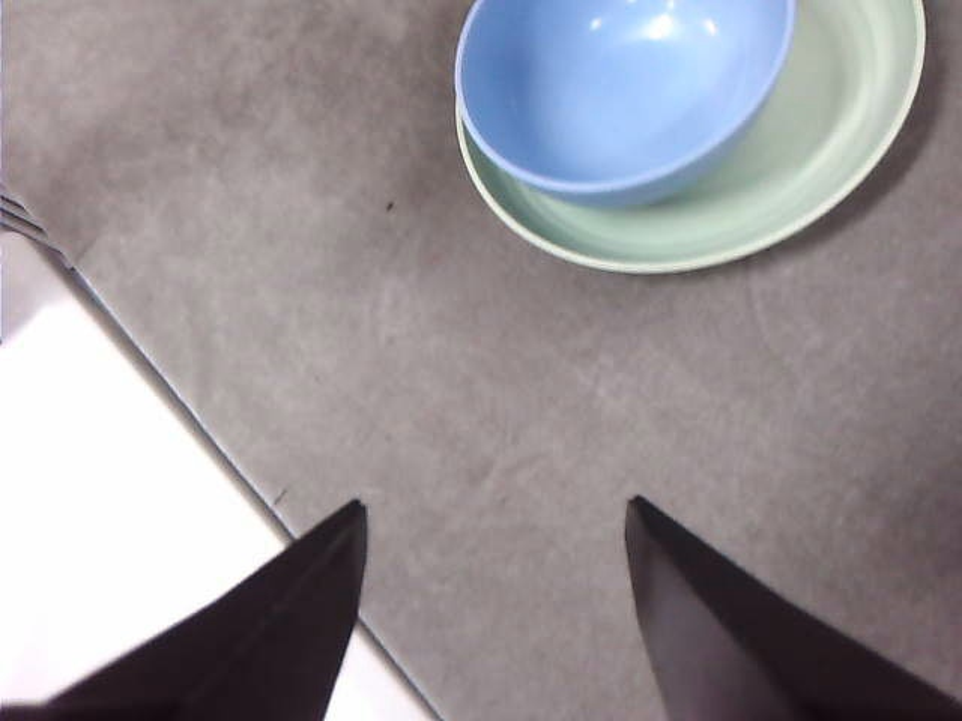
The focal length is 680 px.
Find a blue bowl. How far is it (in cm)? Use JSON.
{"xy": [603, 101], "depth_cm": 33.2}
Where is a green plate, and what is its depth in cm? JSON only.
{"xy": [833, 116], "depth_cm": 28.7}
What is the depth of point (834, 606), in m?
0.246
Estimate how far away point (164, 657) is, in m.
0.074
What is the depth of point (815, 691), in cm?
6.7
